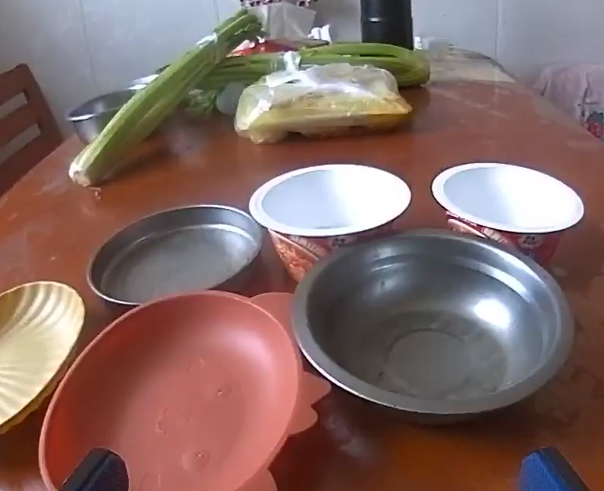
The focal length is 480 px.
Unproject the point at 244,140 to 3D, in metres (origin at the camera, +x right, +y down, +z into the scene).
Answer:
(-0.075, -0.137, 0.608)

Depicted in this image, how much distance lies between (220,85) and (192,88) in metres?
0.051

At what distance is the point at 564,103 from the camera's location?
1.166 m

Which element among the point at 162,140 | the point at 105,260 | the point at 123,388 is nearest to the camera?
the point at 123,388

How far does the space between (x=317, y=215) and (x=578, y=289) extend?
7.94 inches

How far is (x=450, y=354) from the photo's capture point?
0.256 metres

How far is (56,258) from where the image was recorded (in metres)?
0.410

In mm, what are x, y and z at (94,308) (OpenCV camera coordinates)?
(-156, 43, 335)

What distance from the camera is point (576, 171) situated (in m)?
0.464

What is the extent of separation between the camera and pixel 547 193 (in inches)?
12.82

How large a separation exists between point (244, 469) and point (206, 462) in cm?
2.9

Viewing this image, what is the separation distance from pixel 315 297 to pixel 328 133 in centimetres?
36.2

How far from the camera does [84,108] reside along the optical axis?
706 mm

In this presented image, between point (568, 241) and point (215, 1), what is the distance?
1.158 m

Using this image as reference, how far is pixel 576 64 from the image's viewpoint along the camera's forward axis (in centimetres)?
120.2

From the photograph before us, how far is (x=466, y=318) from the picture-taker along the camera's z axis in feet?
0.897

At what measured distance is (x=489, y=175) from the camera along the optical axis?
0.350 m

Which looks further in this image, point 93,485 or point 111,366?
point 111,366

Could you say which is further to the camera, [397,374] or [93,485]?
[397,374]

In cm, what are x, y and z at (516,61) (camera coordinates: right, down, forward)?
(61.3, -56.0, 124.0)

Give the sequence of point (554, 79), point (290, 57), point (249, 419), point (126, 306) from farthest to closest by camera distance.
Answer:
point (554, 79) > point (290, 57) > point (126, 306) > point (249, 419)

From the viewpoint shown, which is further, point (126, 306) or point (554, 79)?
point (554, 79)

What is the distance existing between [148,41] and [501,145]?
1077 millimetres
